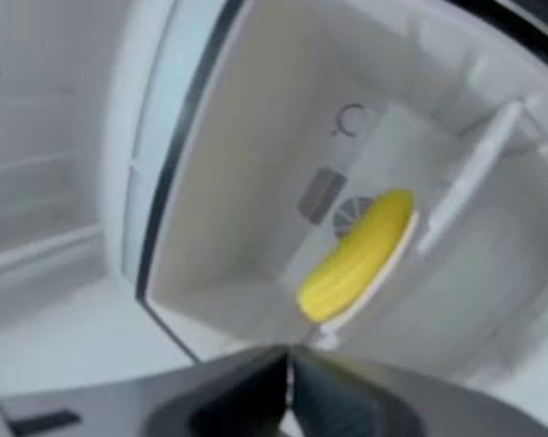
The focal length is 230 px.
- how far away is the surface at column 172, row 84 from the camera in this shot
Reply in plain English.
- Looking through the camera, the surface at column 172, row 84 is about 106.6 cm away.
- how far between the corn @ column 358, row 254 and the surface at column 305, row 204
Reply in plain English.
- Taking depth into account, the corn @ column 358, row 254 and the surface at column 305, row 204 are 18.2 cm apart.
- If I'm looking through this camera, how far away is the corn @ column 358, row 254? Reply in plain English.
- The camera is separated from the corn @ column 358, row 254 by 18.3 cm.
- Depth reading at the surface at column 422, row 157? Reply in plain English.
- Relative to the camera, the surface at column 422, row 157 sits at a depth of 26.7 cm.
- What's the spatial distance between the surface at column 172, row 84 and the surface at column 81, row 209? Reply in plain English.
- distance from the surface at column 172, row 84 to the surface at column 81, row 209 is roughly 172.2 cm
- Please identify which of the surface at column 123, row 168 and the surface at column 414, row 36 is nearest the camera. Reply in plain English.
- Between the surface at column 123, row 168 and the surface at column 414, row 36, the one closer to the camera is the surface at column 414, row 36.
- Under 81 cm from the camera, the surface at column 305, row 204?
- Yes.
